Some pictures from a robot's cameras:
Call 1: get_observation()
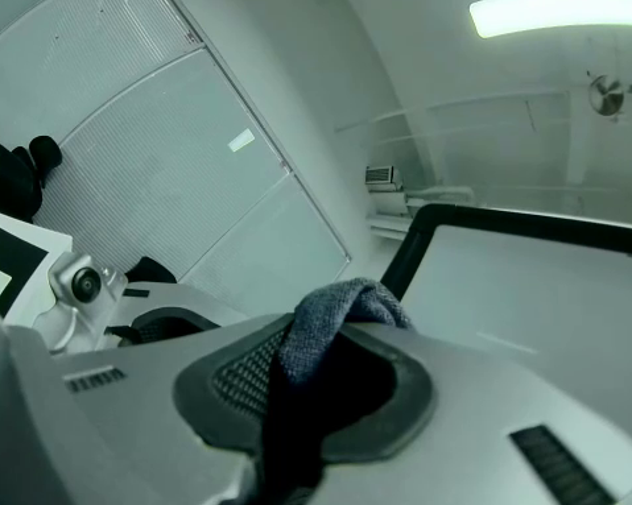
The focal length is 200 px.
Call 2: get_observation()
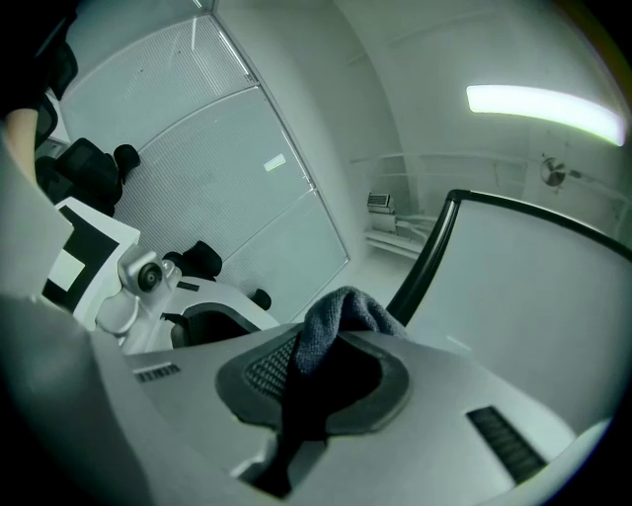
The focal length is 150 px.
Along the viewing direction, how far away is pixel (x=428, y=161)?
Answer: 1404 mm
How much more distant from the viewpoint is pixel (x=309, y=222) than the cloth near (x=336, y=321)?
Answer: 1476 mm
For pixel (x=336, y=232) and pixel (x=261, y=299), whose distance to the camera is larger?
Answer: pixel (x=336, y=232)
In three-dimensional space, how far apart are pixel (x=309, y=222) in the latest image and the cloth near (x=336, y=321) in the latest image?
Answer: 1518 mm
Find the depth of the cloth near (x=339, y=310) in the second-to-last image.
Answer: 90 mm
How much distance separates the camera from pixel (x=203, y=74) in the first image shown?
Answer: 873 mm
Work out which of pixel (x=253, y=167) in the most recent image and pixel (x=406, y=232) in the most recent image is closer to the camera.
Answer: pixel (x=253, y=167) in the most recent image
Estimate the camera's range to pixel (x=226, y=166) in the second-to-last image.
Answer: 1163 mm
